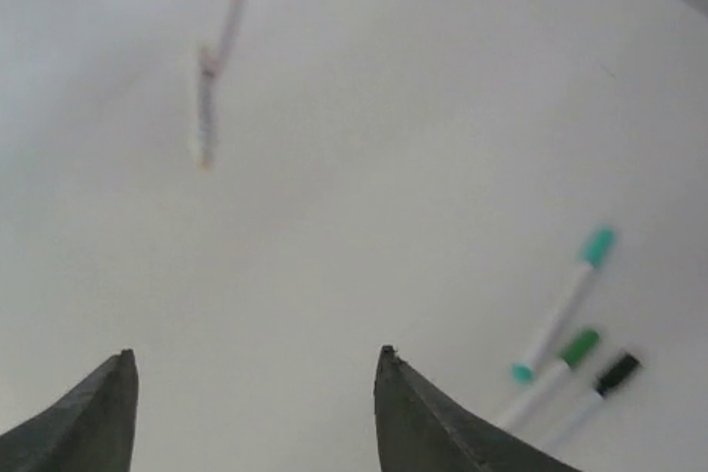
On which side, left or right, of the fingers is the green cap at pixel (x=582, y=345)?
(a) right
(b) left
a
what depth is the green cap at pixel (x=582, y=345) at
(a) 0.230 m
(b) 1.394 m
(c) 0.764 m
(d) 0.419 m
d
